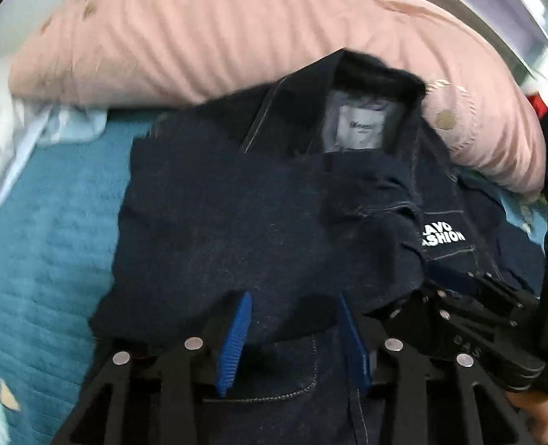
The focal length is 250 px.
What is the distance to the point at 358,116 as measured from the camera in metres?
0.239

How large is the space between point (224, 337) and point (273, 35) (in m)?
0.251

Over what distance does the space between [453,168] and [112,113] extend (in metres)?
0.495

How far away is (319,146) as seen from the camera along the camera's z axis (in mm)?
246

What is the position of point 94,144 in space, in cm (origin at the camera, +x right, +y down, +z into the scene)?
(-21.3, -9.3, 22.7)

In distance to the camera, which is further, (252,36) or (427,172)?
(427,172)

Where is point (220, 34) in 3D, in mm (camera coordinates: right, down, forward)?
(-55, -180, 185)

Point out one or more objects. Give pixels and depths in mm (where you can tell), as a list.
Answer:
- pink pillow [233, 41]: 191 mm
- jacket [233, 224]
- teal sheet [41, 256]

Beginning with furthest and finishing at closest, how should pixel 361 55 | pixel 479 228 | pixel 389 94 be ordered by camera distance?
pixel 479 228 → pixel 389 94 → pixel 361 55

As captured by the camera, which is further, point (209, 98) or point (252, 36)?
point (209, 98)

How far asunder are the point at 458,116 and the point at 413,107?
0.099 meters

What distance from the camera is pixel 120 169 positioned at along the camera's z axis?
217 mm

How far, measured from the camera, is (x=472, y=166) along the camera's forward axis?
31.9 cm

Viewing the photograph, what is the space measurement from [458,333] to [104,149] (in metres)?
0.355

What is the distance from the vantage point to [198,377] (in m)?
0.062

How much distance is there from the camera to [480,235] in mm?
264

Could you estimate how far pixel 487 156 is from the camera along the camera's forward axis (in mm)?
295

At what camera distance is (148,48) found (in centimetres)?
17.6
